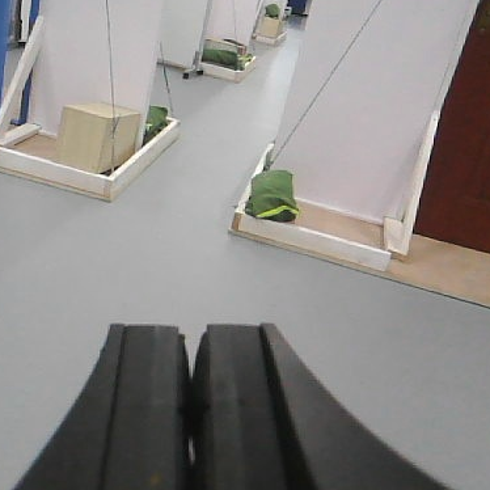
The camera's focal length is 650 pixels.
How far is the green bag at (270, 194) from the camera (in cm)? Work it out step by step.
Real size: about 17.8 cm
Endpoints: (251, 191), (293, 198)
Size in the image = sqrt((293 - 251)^2 + (198 - 191)^2) = 43 px
Distance from the camera = focal length * real size / size in the image = 650 * 17.8 / 43 = 269.1 cm
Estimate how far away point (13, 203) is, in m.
2.514
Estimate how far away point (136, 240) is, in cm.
242.4
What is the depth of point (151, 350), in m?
0.105
